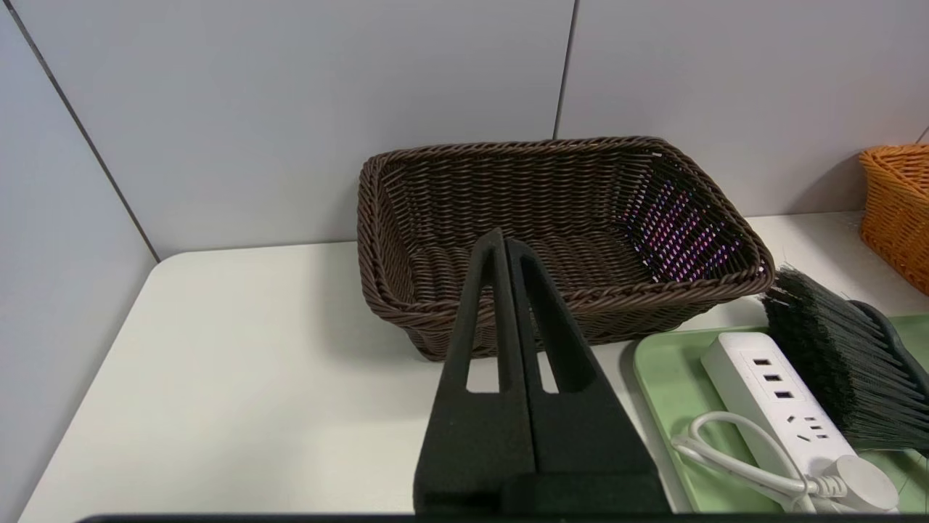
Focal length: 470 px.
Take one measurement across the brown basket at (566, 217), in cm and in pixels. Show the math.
True size ≈ 29.9 cm
Edge pixels: (358, 261), (745, 220)
Apparent size = √((745 − 358)² + (261 − 220)²) = 389 px
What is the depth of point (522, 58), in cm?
38.9
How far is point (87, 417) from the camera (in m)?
0.347
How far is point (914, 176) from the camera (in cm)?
50.0
